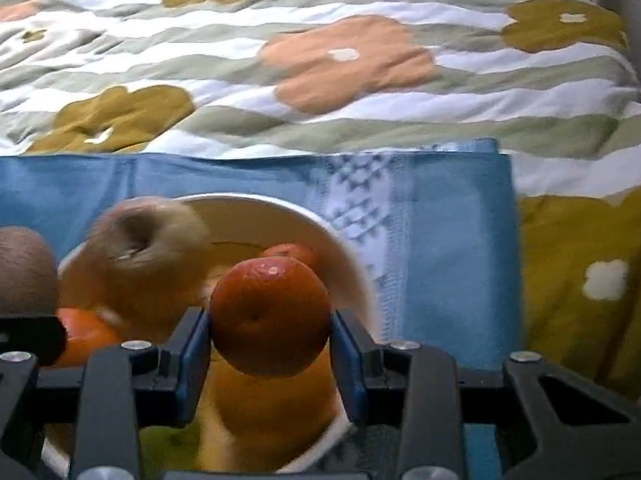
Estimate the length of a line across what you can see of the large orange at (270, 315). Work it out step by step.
Physical size ≈ 3.1 cm
Endpoints: (270, 257), (270, 376)
Apparent size = 376 - 257 = 119 px
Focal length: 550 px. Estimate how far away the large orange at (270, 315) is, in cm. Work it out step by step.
Distance from the camera = focal length · physical size / apparent size = 550 · 3.1 / 119 = 14.3 cm
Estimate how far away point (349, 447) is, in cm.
24.7
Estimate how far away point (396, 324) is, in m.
0.299
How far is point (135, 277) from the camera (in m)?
0.282
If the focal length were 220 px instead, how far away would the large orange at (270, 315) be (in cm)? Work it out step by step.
Distance from the camera = focal length · physical size / apparent size = 220 · 3.1 / 119 = 5.7 cm
